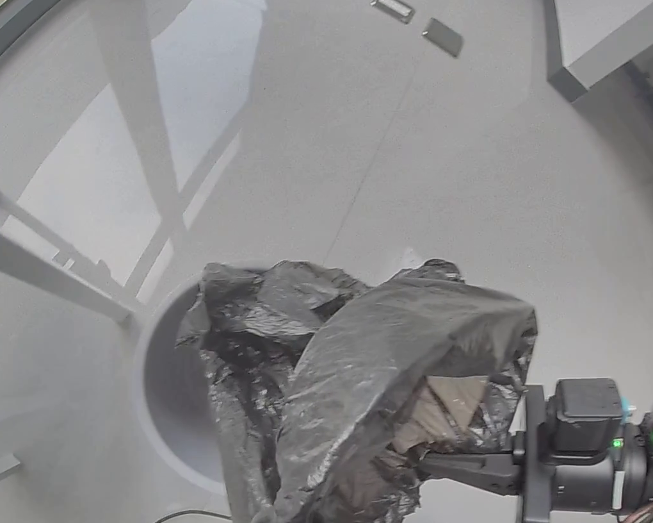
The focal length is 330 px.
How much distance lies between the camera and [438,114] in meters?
0.816

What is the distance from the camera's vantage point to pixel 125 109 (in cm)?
56.5

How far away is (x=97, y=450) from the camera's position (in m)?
0.388

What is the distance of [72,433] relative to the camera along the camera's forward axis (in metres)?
0.381

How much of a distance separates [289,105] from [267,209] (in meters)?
0.250

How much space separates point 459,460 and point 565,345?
2.619ft

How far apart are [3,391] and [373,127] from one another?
2.886 ft

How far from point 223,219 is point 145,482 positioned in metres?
0.466

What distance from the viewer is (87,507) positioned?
350mm

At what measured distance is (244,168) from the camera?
605 mm

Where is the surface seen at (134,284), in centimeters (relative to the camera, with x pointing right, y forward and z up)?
(-31.0, 48.4, -2.7)

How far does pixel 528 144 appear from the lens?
0.924 metres

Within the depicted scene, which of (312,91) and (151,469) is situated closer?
(151,469)

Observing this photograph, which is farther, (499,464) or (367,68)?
(367,68)

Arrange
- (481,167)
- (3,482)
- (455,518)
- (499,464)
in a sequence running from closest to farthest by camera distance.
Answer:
(499,464)
(3,482)
(455,518)
(481,167)

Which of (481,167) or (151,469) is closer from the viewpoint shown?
(151,469)

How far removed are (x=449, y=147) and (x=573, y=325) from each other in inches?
22.47

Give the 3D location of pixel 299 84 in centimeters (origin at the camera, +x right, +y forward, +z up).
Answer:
(-5.0, 70.4, 38.7)

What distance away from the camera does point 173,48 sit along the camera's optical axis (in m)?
0.640

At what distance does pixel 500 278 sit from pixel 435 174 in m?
0.275

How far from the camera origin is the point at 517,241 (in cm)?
78.8

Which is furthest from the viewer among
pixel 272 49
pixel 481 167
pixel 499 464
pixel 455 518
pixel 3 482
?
pixel 481 167

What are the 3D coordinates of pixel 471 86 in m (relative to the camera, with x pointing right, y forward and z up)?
(0.420, 0.907, 0.515)
